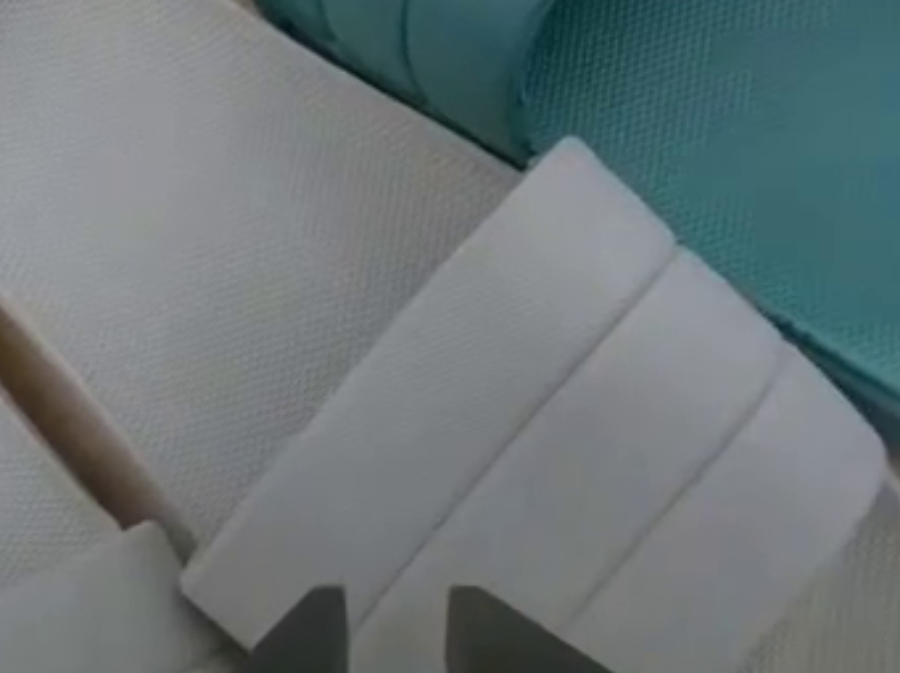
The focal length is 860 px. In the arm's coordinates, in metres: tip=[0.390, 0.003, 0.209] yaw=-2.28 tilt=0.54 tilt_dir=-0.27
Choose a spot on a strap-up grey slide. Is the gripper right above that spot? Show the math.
Strap-up grey slide: pixel (510, 413)
Spot straight below the gripper: (426, 607)
Offset right in the picture ≈ 0.012 m
Offset up in the picture ≈ 0.027 m
Picture right, in the arm's axes = (cos(yaw), sin(yaw)) = (cos(-2.28), sin(-2.28)) = (-0.651, -0.759)
Picture up, in the arm's axes = (-sin(yaw), cos(yaw)) = (0.759, -0.651)
Move = offset right × picture right + offset up × picture up = 0.012 × (-0.651, -0.759) + 0.027 × (0.759, -0.651) = (0.013, -0.027) m
Goal = tip + move = (0.390, 0.003) + (0.013, -0.027) = (0.403, -0.024) m
Distance to move = √(0.013² + (-0.027)²) = 0.030 m
Lined up (within 0.02 m)? 0.030 ≥ 0.02, so no
